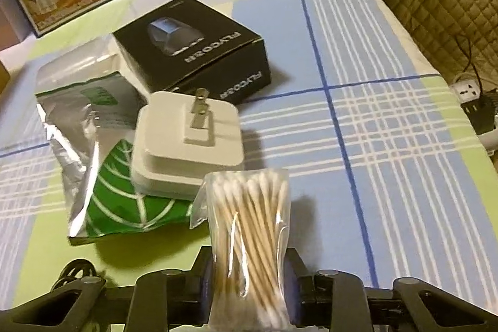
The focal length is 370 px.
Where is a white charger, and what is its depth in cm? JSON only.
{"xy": [187, 137], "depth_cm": 19.4}
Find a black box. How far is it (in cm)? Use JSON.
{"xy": [184, 46], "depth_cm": 25.4}
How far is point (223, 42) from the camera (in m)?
0.247
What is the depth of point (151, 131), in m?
0.198
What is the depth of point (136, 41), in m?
0.280
